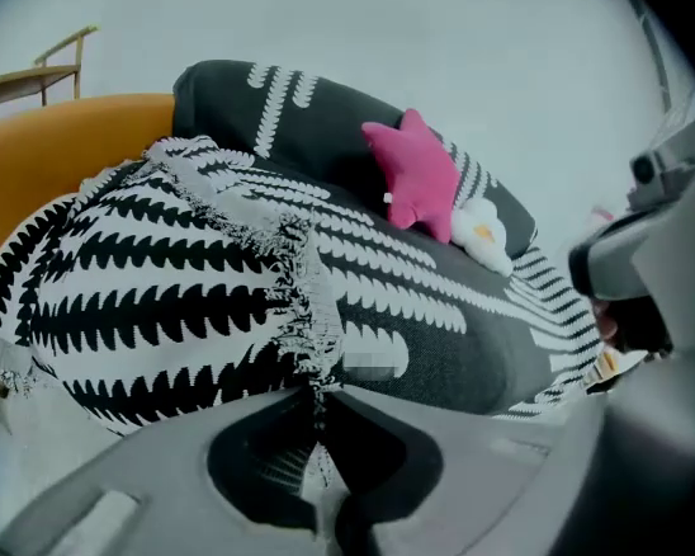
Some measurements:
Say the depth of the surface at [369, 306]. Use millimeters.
200mm.
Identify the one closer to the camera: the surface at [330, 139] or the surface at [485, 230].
The surface at [330, 139].
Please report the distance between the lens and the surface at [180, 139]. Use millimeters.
298mm.
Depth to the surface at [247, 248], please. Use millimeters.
161mm.
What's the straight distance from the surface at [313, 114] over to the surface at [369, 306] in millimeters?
524mm.
